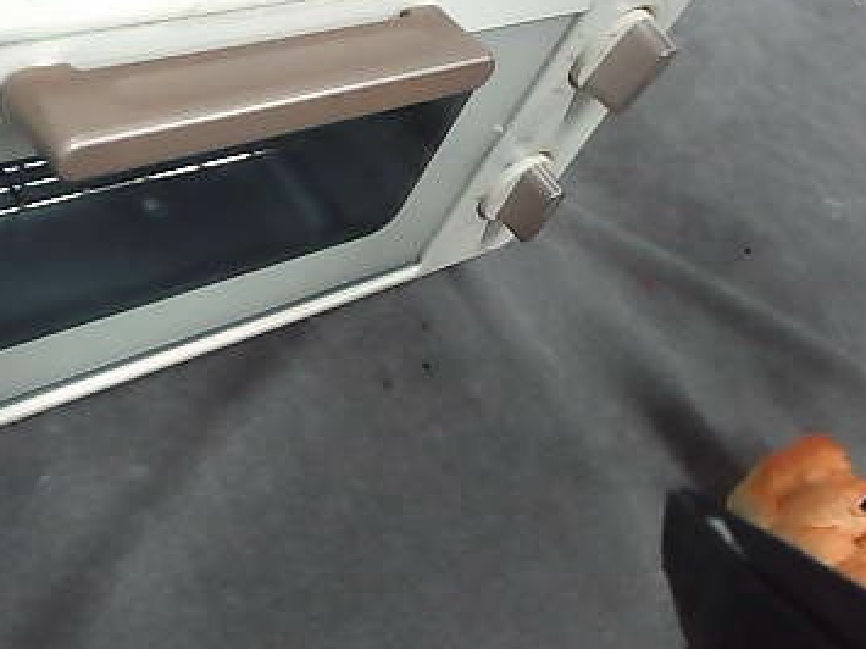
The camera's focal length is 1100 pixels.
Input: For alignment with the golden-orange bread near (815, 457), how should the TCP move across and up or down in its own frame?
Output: right by 22.5 centimetres, down by 17.3 centimetres
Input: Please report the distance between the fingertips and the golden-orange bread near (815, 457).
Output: 42.0 centimetres
